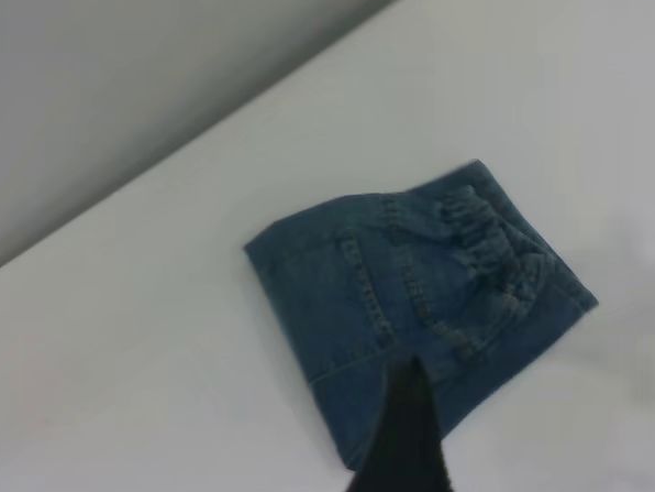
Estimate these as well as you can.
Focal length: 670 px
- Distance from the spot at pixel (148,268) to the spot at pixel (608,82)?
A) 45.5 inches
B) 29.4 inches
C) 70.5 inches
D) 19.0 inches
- D)
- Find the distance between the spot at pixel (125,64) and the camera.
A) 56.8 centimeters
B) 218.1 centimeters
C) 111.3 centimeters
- A)
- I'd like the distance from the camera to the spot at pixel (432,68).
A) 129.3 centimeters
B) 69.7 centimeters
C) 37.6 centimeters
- B)
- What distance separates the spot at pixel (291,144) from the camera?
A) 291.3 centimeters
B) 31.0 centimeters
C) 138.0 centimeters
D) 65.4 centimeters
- D)
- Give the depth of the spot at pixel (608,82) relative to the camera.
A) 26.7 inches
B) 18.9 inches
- A)
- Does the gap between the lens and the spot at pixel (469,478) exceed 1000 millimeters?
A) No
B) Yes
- A)
